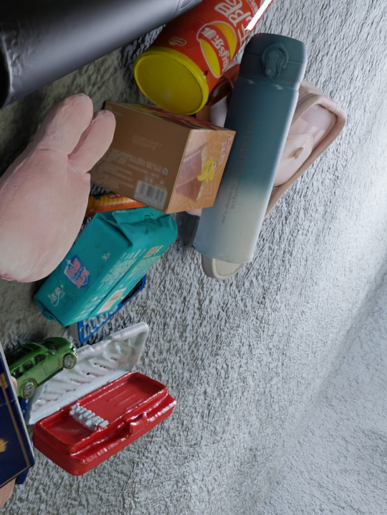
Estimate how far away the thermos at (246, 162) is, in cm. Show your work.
Edges: (281, 36), (217, 260)
Real span parallel to the image plane ≈ 22.9 cm
Span in the image = sqrt((281 - 217)^2 + (260 - 36)^2) = 233 px
Focal length ≈ 660 px
Distance = focal length * real span / span in the image = 660 * 22.9 / 233 = 64.9 cm
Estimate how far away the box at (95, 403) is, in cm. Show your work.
Edges: (29, 408), (149, 328)
Real span parallel to the image plane ≈ 16.1 cm
Span in the image = sqrt((149 - 29)^2 + (408 - 328)^2) = 144 px
Distance = focal length * real span / span in the image = 660 * 16.1 / 144 = 73.8 cm
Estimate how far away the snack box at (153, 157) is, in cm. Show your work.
Edges: (102, 106), (231, 146)
Real span parallel to the image plane ≈ 12.6 cm
Span in the image = sqrt((231 - 102)^2 + (146 - 106)^2) = 135 px
Distance = focal length * real span / span in the image = 660 * 12.6 / 135 = 61.6 cm
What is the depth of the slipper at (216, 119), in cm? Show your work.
Edges: (224, 74), (228, 278)
Real span parallel to the image plane ≈ 24.1 cm
Span in the image = sqrt((228 - 224)^2 + (278 - 74)^2) = 204 px
Distance = focal length * real span / span in the image = 660 * 24.1 / 204 = 78.0 cm
